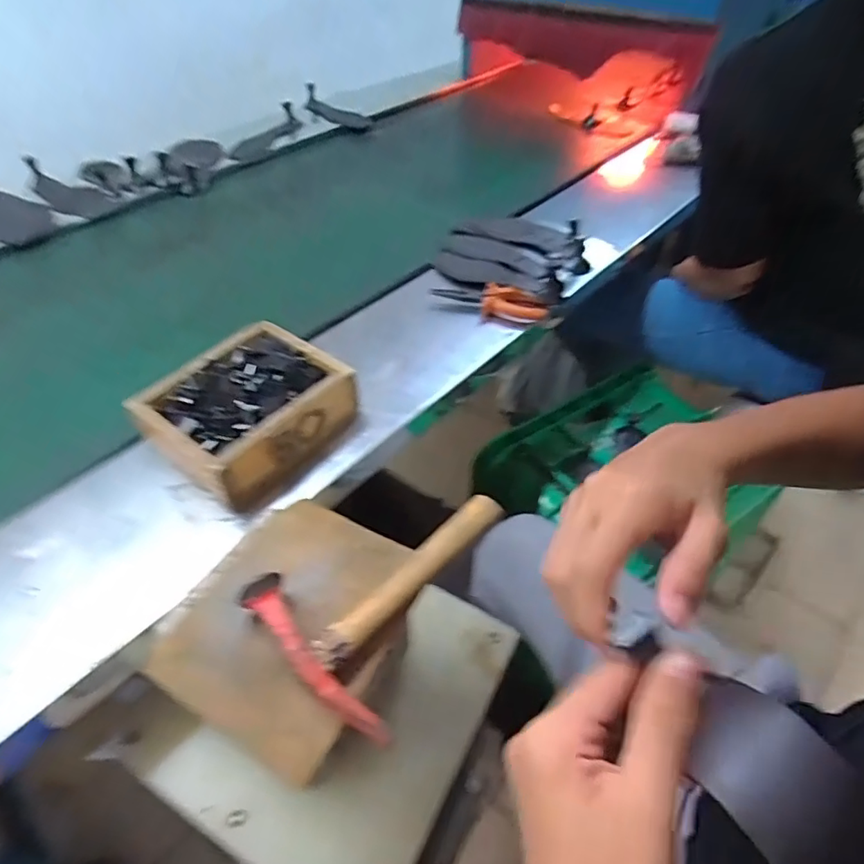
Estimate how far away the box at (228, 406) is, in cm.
58.0
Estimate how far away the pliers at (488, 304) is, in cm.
74.2
